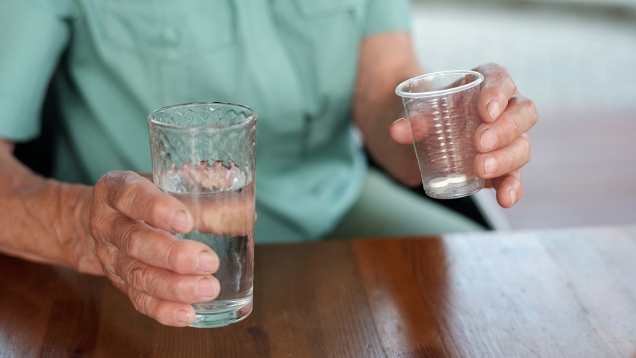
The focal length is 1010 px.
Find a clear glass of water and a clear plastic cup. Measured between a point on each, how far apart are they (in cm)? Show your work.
Clear glass of water: pixel (213, 192), depth ≈ 67.1 cm
Clear plastic cup: pixel (444, 129), depth ≈ 72.9 cm
Gap across the image ≈ 16.7 cm
Depth gap = 72.9 − 67.1 = 5.8 cm
Distance = √(gap across the image² + depth gap²) = √(16.7² + 5.8²) = 17.7 cm
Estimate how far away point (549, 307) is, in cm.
77.2
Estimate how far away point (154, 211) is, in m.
0.644
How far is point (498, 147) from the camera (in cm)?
73.7
